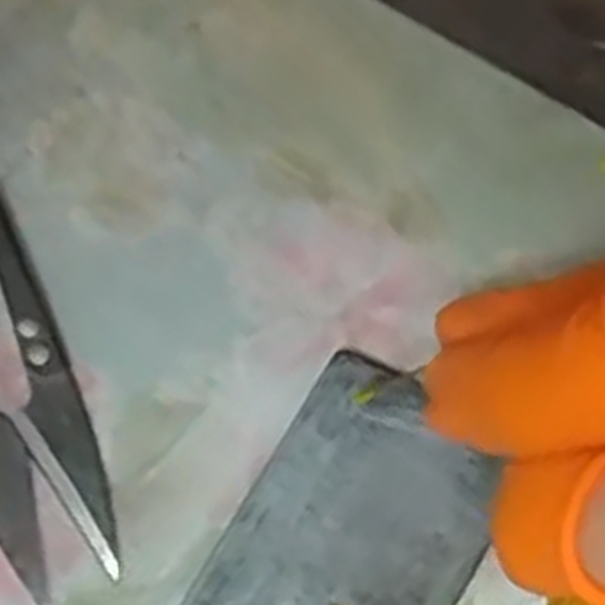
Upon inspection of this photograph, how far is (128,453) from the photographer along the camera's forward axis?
0.220 metres

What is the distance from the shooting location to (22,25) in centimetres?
24.8

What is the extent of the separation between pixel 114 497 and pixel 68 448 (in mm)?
11

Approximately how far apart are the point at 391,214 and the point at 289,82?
0.033 metres

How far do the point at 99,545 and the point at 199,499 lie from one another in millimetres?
18

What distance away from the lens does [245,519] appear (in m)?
0.211

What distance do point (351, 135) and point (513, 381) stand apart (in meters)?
0.081

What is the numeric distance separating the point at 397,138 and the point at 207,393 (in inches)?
2.26

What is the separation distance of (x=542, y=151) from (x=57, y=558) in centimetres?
10.9

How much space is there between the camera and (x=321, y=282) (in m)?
0.227

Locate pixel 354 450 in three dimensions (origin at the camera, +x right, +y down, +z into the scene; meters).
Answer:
(0.009, 0.024, 0.212)

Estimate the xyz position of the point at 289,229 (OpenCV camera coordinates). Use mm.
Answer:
(-2, -13, 231)

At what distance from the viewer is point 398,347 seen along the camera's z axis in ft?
0.723

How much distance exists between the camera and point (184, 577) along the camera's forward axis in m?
0.212

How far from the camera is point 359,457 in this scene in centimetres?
21.2

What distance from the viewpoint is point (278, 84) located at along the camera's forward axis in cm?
24.1

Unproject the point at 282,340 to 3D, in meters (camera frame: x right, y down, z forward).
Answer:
(-0.003, 0.007, 0.224)

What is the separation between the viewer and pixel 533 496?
6.71 inches
